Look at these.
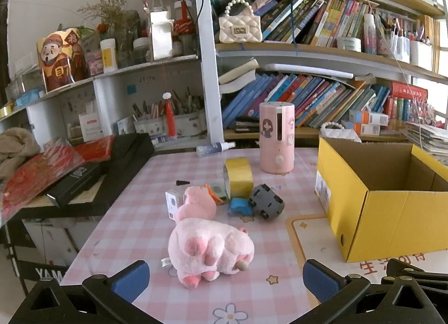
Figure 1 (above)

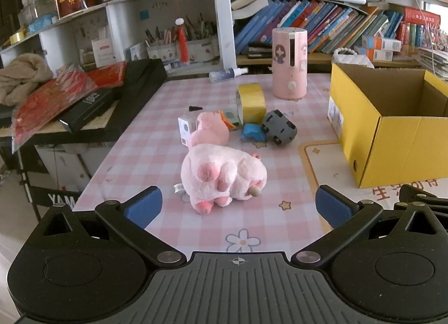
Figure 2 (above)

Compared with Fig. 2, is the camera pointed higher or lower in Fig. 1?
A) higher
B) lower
A
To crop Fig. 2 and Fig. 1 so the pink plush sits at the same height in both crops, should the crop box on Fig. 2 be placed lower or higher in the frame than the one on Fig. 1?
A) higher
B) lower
A
